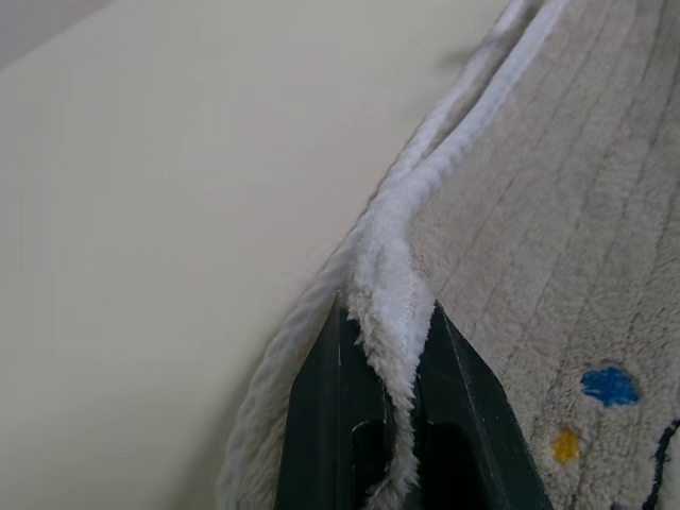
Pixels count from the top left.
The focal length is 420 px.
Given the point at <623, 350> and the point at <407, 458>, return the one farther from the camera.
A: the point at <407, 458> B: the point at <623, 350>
B
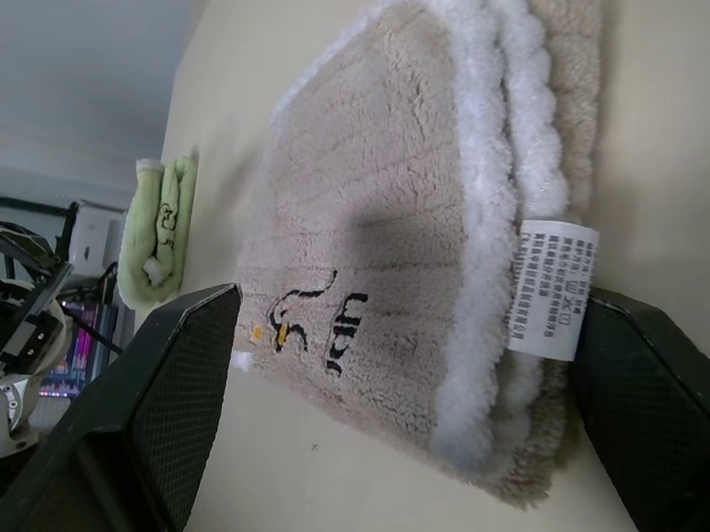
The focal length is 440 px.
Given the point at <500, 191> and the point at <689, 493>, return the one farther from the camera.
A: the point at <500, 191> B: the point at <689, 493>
A
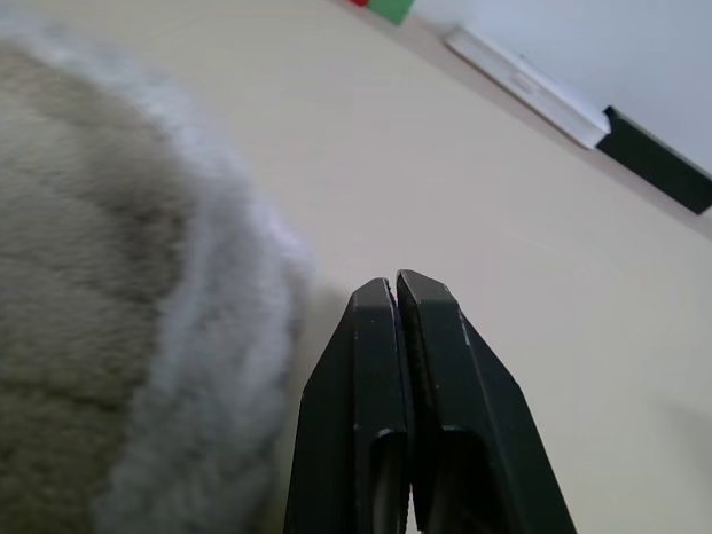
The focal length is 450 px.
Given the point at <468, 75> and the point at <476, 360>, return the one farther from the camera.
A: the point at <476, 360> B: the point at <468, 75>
B
